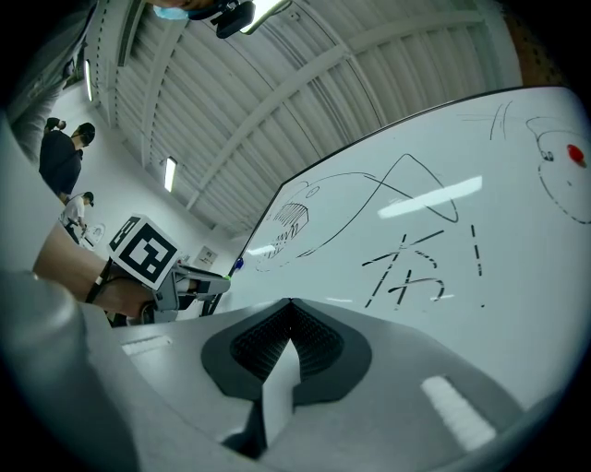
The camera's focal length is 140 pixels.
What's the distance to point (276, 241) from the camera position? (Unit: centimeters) Point (276, 241) sits about 27.5 cm away.
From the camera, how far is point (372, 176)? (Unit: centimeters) Close to 19.9 cm.
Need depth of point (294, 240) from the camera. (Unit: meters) Estimated at 0.237 m.
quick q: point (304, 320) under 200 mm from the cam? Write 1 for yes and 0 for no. 1
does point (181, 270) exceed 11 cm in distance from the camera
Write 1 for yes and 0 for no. 1
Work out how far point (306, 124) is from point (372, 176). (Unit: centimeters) Roughly 148.6 cm.
